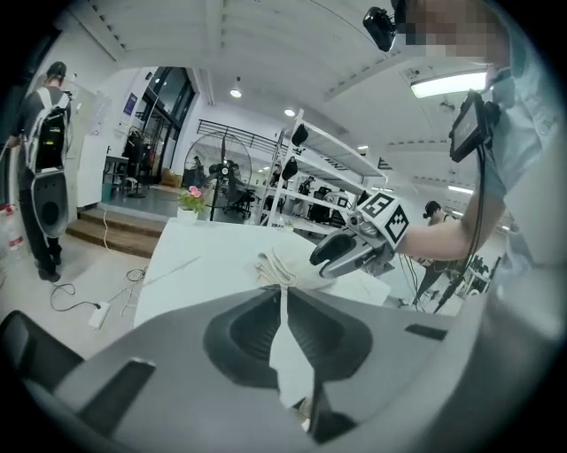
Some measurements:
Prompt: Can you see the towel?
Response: Yes.

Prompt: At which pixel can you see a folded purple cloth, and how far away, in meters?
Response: I don't see any folded purple cloth in this image.

